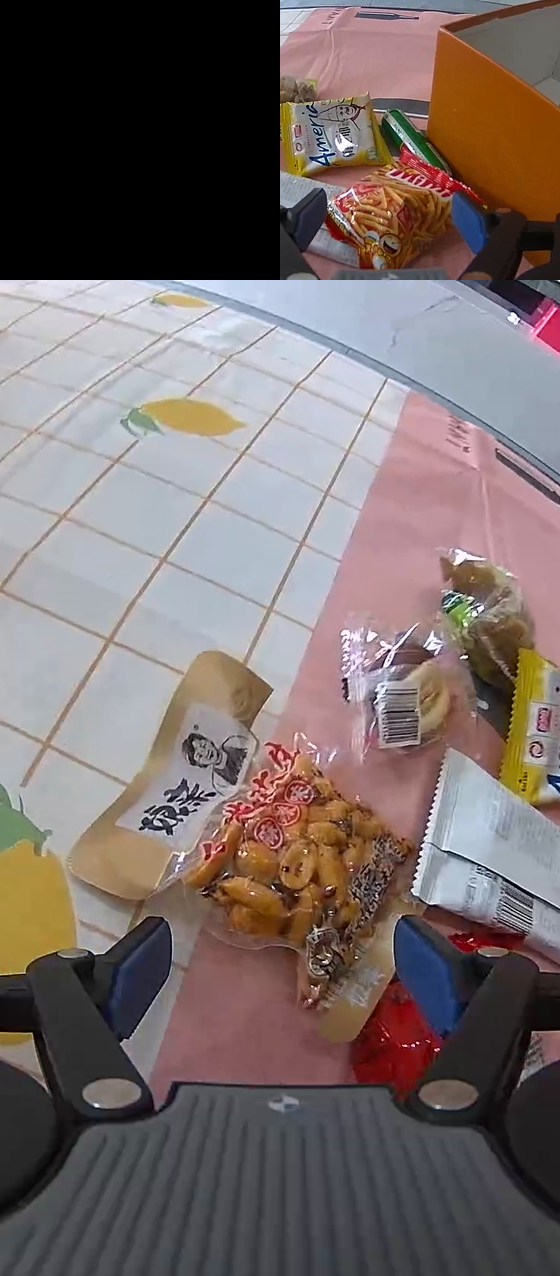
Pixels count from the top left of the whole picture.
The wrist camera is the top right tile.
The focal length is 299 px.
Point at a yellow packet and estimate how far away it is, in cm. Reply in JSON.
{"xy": [331, 135], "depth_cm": 24.4}
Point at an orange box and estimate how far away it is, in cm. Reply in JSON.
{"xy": [545, 159], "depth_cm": 14.2}
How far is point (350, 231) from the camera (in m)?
0.17
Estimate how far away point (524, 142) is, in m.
0.15
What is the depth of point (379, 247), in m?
0.15
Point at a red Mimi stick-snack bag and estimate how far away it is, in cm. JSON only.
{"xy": [399, 214], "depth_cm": 16.0}
